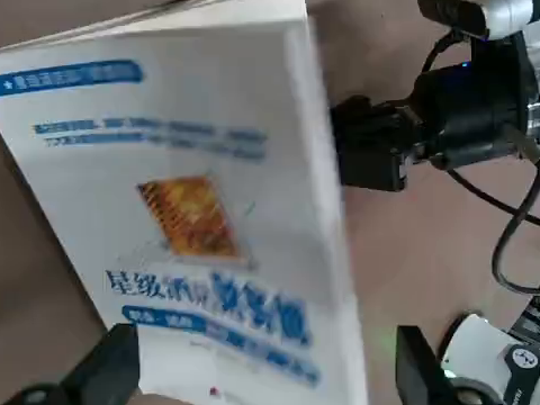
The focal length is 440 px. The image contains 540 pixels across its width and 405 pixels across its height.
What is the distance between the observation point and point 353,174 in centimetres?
30.4

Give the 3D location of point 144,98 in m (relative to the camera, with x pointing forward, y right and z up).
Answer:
(0.176, -0.050, 0.042)

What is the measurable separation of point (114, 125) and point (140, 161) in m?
0.02

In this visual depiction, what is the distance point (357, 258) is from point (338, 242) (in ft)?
1.03

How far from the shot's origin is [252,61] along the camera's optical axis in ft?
0.49

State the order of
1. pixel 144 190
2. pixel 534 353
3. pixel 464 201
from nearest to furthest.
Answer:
pixel 144 190 < pixel 464 201 < pixel 534 353

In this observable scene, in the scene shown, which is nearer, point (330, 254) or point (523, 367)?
point (330, 254)

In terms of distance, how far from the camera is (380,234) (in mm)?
497

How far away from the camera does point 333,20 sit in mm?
350

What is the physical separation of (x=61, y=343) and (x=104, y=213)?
10.9 cm

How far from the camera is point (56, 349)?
27.4 centimetres

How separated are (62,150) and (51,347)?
5.32 inches

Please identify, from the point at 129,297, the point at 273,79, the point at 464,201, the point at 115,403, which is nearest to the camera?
the point at 115,403

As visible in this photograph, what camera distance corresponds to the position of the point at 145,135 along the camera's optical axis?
0.609 feet

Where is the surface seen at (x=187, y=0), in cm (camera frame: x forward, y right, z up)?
(25.7, -4.9, 12.0)

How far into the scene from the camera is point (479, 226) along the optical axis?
709 millimetres

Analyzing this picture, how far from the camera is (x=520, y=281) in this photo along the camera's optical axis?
38.82 inches

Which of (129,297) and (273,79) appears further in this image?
(129,297)

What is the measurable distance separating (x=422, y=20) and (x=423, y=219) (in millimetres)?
250

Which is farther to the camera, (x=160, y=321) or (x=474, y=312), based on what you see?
(x=474, y=312)

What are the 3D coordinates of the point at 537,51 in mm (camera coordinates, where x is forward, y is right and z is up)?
(266, 171, 97)

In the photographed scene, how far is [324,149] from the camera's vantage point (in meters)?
0.16

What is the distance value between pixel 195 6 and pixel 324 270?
13.7 cm
